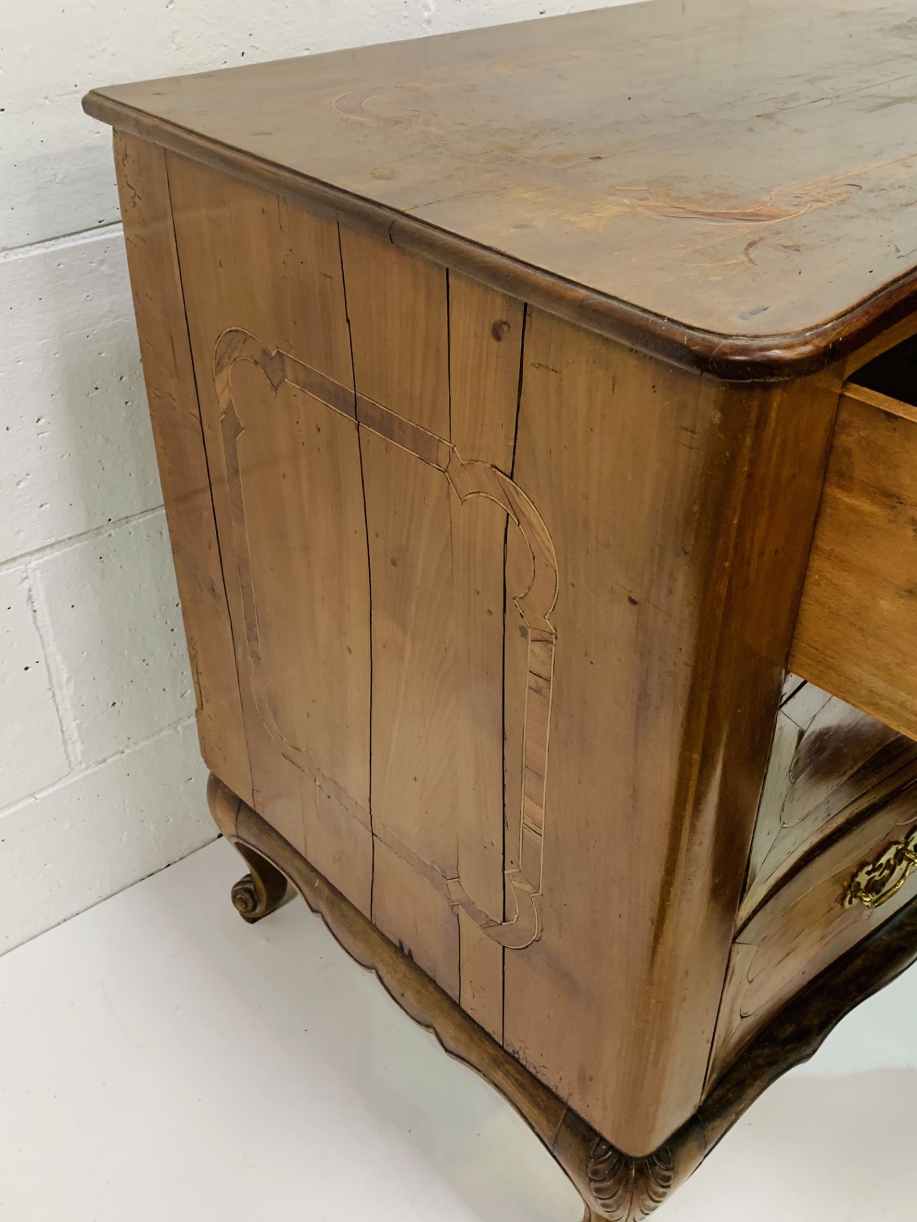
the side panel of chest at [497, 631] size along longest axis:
65 cm
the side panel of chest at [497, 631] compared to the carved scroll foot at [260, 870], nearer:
The side panel of chest
